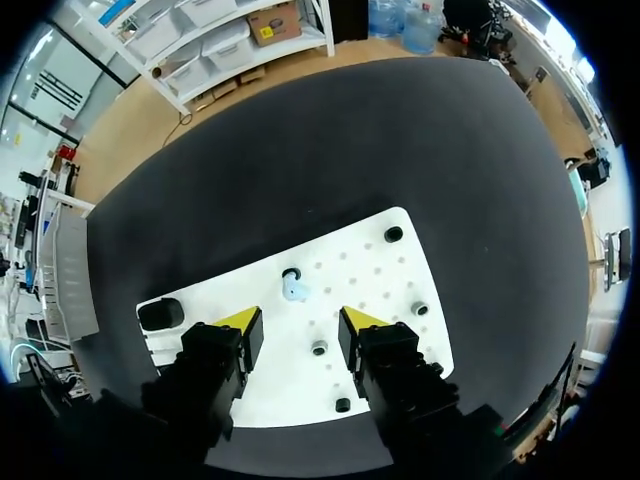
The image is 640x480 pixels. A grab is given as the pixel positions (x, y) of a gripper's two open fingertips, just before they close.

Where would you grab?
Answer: [[160, 290], [175, 338]]

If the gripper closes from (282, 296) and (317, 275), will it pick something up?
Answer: Yes

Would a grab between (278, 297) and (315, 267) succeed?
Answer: Yes

